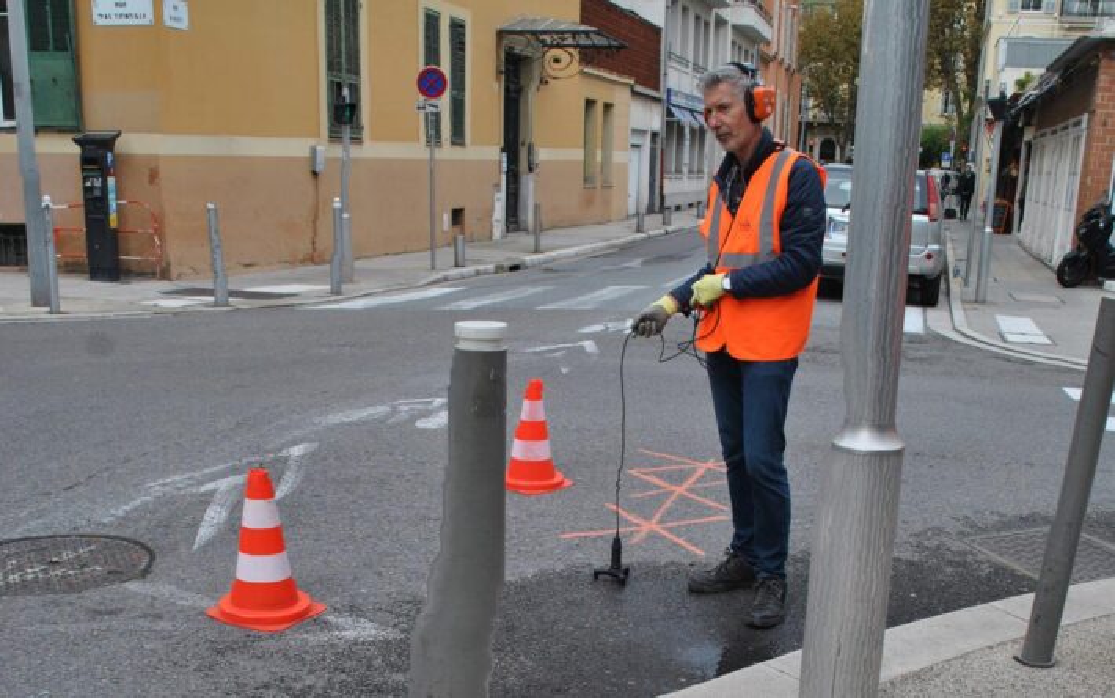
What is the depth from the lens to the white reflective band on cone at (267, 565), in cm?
387.9
